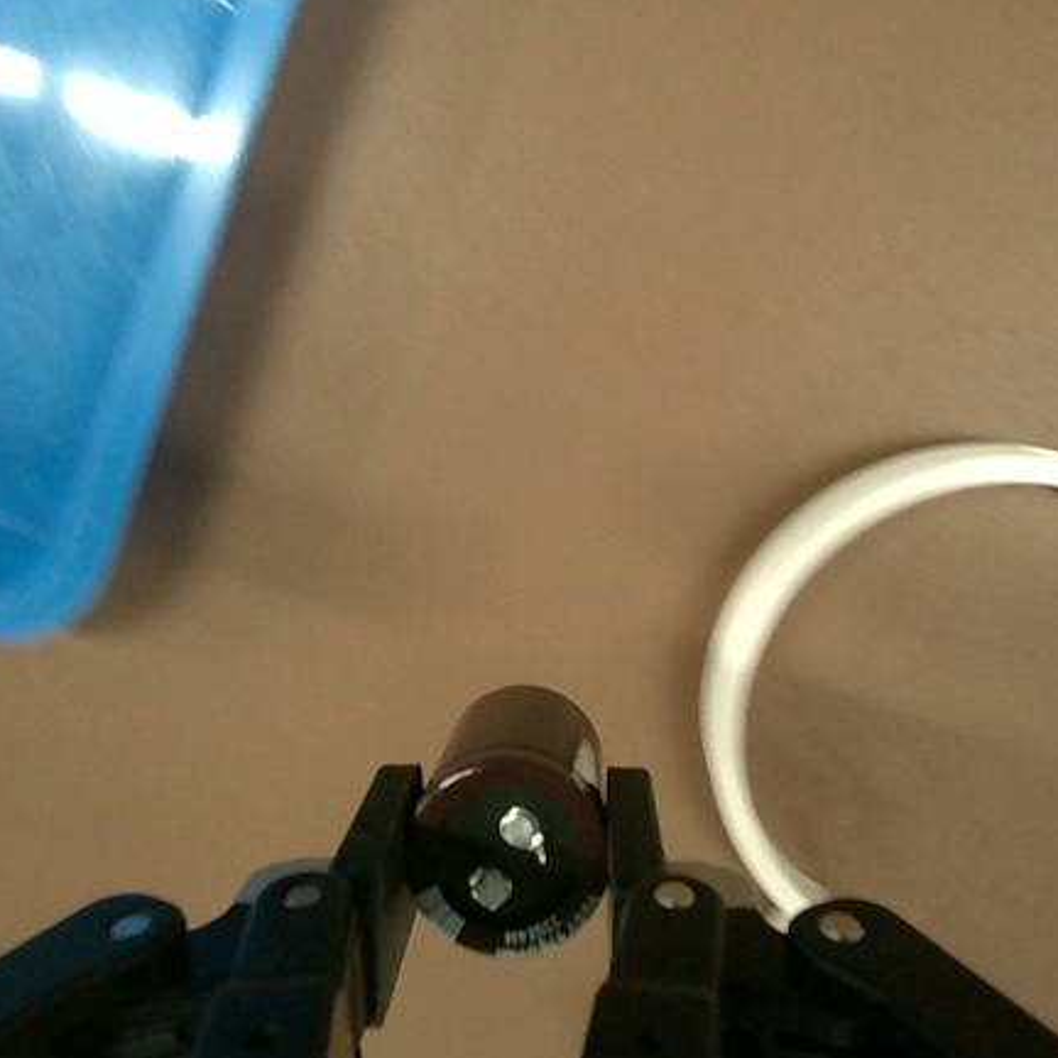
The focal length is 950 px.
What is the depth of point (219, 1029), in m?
0.087
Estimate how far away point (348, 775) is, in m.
0.306
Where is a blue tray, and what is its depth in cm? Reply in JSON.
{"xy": [28, 82], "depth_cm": 27.4}
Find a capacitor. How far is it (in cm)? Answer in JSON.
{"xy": [505, 865], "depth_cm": 14.4}
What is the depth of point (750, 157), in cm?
26.8
